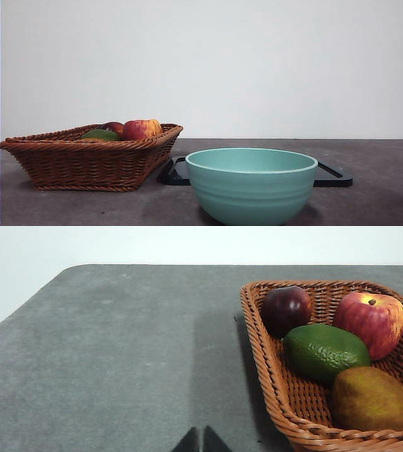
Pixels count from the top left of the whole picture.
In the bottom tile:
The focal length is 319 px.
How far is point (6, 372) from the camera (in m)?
0.357
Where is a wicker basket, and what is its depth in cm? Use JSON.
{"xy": [281, 394], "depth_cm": 22.9}
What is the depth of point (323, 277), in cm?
64.5
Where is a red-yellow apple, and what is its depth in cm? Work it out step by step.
Location: (370, 322)
Endpoints: (346, 295), (398, 341)
Size in the image = √((398 - 346)² + (341 - 295)²) = 69 px
True size ≈ 7.2 cm
Distance = focal length · true size / size in the image = 319 · 7.2 / 69 = 33.3 cm
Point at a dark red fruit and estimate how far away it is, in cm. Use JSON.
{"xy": [286, 309], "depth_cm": 37.4}
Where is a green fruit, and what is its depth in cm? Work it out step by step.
Location: (324, 351)
Endpoints: (291, 367), (355, 336)
Size in the image = √((355 - 291)² + (367 - 336)²) = 71 px
True size ≈ 6.7 cm
Distance = focal length · true size / size in the image = 319 · 6.7 / 71 = 30.1 cm
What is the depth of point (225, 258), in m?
0.702
